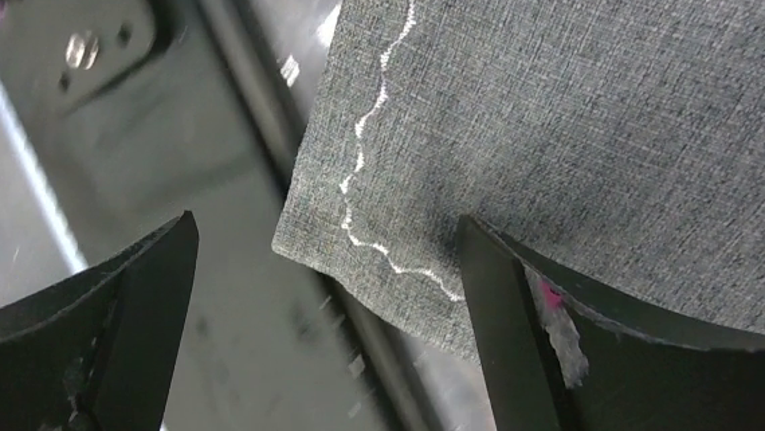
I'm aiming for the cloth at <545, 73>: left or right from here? right
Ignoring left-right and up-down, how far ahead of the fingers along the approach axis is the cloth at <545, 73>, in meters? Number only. 0.023
